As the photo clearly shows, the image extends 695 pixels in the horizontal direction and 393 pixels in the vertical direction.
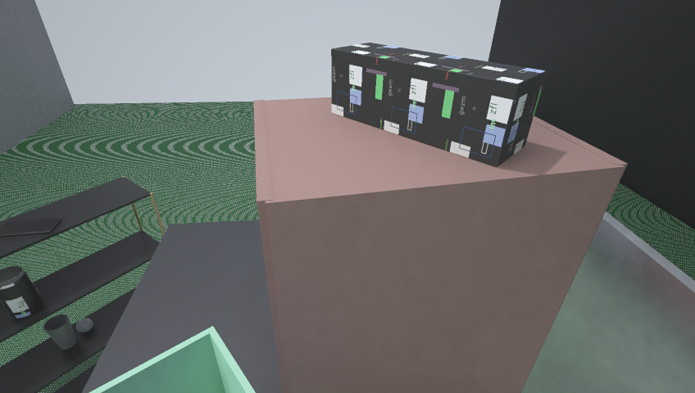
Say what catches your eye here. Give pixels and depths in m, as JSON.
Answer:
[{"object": "box", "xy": [438, 98], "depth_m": 0.344}]

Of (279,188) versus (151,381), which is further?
(151,381)

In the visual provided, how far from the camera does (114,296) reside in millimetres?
1848

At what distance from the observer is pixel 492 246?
354 mm

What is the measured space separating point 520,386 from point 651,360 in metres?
0.208

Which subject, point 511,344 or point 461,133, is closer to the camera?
point 461,133

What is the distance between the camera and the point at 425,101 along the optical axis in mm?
354

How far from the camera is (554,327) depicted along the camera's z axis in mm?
760

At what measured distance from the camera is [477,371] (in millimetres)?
471

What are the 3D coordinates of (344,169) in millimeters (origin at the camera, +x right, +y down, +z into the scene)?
(-3, -24, 323)

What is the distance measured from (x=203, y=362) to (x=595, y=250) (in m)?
0.655

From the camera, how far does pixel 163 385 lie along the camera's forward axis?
0.439 meters

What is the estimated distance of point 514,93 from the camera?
0.971 ft

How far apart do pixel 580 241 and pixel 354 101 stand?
11.20 inches

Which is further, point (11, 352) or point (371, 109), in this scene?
point (11, 352)

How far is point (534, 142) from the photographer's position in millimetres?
384

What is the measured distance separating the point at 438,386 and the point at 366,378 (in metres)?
0.110

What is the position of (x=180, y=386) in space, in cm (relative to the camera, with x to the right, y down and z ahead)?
(-20.9, 23.8, 45.8)
